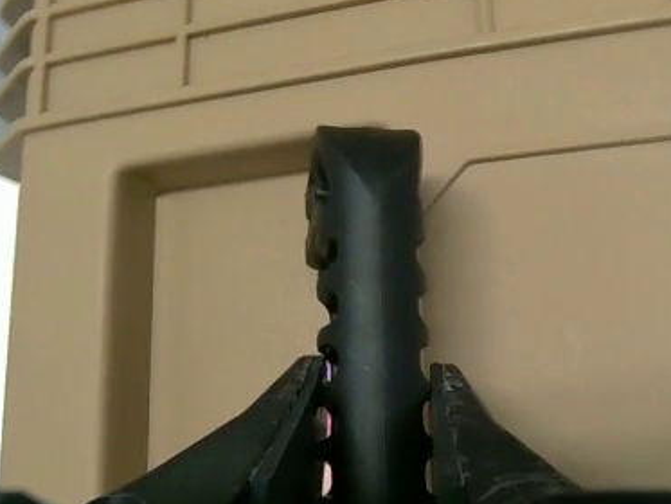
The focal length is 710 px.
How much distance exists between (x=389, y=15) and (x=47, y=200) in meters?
0.107

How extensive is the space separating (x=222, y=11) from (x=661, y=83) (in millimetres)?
116

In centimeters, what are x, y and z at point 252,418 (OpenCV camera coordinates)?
(-1.3, 2.6, 10.9)

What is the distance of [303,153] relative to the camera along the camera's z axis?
0.191 meters

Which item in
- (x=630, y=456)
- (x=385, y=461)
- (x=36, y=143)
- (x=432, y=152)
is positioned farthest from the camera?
(x=36, y=143)

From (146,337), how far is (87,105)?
0.067m

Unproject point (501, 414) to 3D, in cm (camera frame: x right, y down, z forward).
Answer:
(3.7, 3.6, 15.2)

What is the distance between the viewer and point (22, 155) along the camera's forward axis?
21.6 cm

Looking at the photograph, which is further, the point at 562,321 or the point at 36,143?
the point at 36,143

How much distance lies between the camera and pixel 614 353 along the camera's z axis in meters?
0.147

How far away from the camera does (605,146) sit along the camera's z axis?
157 mm

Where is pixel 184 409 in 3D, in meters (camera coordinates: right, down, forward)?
(-0.041, 0.044, 0.197)

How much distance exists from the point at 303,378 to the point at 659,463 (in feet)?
0.250

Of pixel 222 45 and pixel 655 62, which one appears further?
pixel 222 45

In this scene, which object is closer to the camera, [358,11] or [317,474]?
[317,474]

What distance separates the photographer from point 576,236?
15.5 centimetres

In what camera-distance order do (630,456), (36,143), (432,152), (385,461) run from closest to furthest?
1. (385,461)
2. (630,456)
3. (432,152)
4. (36,143)

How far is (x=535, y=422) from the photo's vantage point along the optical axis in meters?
0.149

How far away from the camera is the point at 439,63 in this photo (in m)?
0.175

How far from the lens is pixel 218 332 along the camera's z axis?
0.198 m

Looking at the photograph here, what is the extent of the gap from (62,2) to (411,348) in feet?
0.535

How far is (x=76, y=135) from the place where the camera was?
208 millimetres

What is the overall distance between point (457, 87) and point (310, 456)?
0.323 ft
